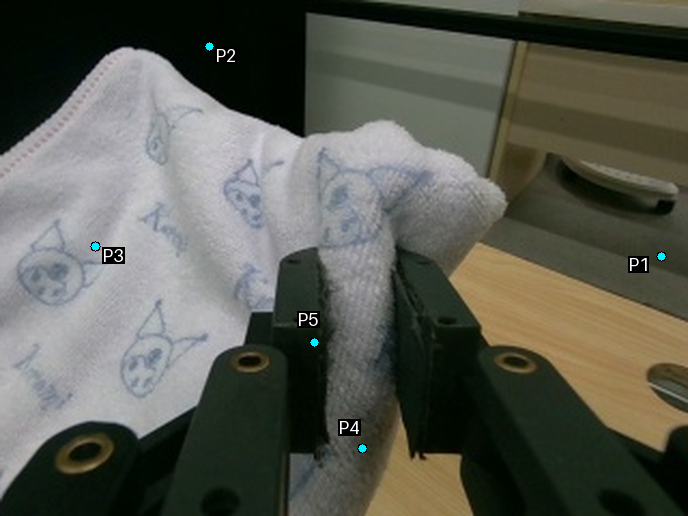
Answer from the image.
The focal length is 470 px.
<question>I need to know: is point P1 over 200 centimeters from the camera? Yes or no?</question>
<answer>no</answer>
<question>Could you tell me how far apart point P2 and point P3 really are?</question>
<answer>The distance is about 116.9 centimeters.</answer>
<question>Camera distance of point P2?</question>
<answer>It's 114.5 centimeters away.</answer>
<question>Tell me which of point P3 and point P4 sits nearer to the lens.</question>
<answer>Closer: point P4</answer>
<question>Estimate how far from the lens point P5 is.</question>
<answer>7.3 centimeters.</answer>
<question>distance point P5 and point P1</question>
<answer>Straight line: 170.6 centimeters.</answer>
